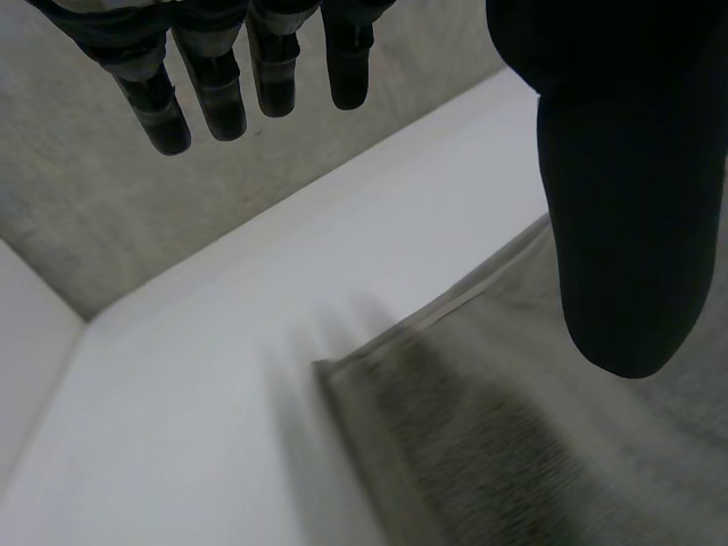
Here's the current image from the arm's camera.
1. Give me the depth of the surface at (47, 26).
52.2 centimetres
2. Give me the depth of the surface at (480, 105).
60.2 centimetres
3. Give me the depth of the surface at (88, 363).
49.7 centimetres
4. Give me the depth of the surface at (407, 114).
68.3 centimetres
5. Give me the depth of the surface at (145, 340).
46.5 centimetres
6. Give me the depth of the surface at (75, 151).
57.4 centimetres
